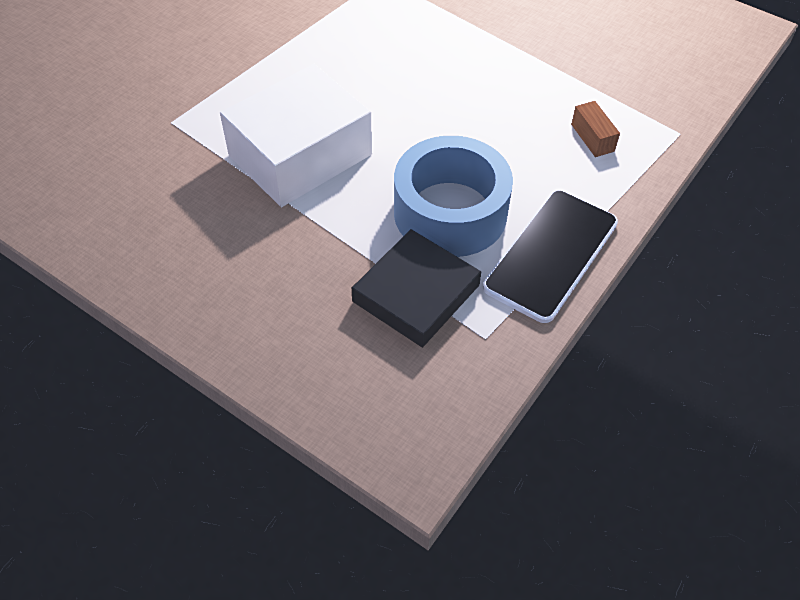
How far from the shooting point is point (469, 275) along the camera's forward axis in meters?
0.756

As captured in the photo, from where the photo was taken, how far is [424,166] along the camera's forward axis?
817mm

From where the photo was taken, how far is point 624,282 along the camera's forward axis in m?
1.908

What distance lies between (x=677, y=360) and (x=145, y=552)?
1.096 metres

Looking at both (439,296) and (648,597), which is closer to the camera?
(439,296)

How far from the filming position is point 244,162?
0.841 metres

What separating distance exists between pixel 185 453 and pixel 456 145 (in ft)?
3.479

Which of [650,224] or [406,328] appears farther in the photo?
[650,224]

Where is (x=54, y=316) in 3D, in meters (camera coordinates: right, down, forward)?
(-0.727, 0.035, 1.842)

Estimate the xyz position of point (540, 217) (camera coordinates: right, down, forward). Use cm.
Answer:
(13.1, -7.7, 81.4)

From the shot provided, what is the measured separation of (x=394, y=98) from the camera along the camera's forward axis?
918 millimetres

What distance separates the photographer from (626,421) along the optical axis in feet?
5.613

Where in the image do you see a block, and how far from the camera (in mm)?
[595,128], 859 mm

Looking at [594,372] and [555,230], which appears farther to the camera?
[594,372]

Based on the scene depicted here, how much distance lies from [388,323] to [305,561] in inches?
36.35

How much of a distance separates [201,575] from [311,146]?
99.4cm

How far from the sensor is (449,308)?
29.18 inches

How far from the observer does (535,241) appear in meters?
0.797
